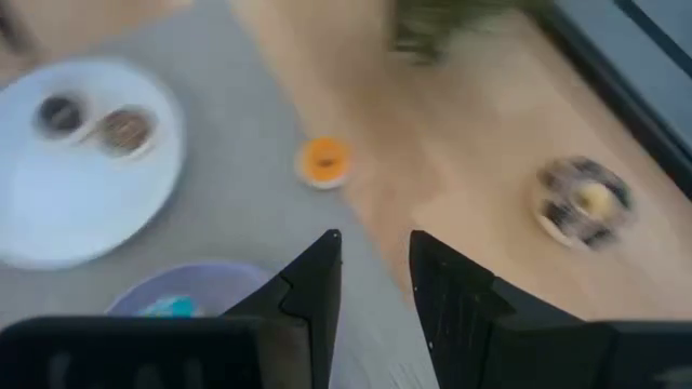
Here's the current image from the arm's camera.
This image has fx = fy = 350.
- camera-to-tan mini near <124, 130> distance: 0.330 m
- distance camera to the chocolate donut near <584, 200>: 0.315 m
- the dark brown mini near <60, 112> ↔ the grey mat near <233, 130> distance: 0.160 m
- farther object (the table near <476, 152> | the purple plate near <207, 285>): the table
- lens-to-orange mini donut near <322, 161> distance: 0.328 m
